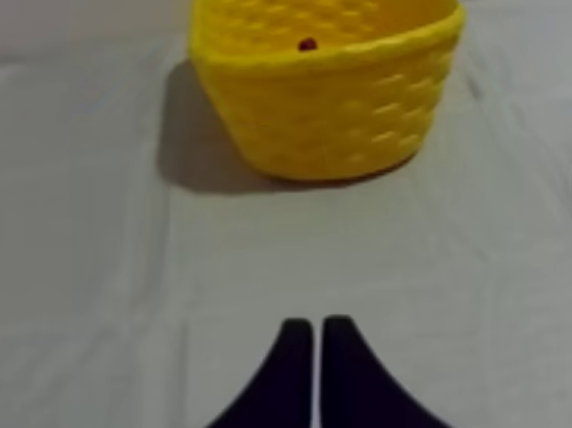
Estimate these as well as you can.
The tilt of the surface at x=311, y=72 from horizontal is 85°.
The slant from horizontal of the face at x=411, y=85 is 83°.
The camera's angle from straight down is 48°.
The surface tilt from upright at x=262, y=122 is 11°.
